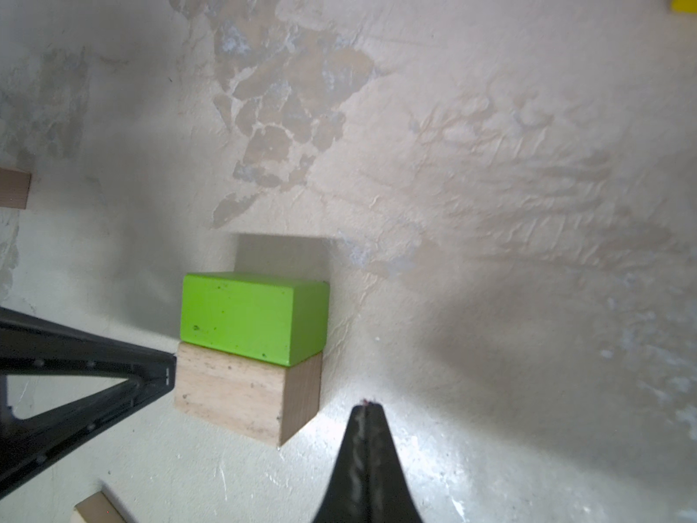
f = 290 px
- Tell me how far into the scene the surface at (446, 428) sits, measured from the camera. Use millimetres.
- 118 millimetres
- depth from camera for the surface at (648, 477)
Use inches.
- 3.6 inches
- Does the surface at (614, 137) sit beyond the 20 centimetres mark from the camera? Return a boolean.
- false
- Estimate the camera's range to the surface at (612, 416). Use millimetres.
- 95 millimetres
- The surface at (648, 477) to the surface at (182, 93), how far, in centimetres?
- 27.6 centimetres
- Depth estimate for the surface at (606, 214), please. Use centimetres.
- 9.7 centimetres
